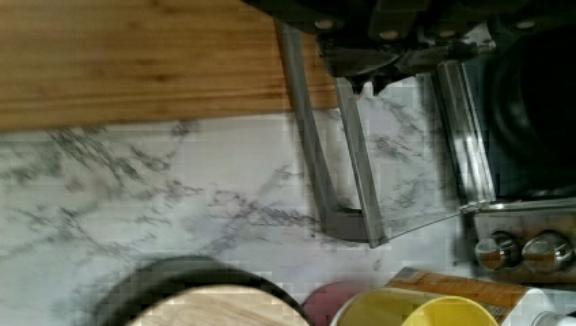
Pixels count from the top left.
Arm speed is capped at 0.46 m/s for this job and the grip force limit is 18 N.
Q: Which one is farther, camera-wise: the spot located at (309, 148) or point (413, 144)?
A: point (413, 144)
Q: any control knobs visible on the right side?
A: Yes, there are two knobs on the front of the appliance at the right.
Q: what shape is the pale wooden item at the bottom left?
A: It looks round, though the frame cuts part of it off.
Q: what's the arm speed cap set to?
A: The arm speed is capped at 0.46 m/s.
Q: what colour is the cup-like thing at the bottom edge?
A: Bright yellow
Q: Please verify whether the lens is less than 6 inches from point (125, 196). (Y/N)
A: N.
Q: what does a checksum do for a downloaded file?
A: It lets you check that the file wasn't corrupted or changed.
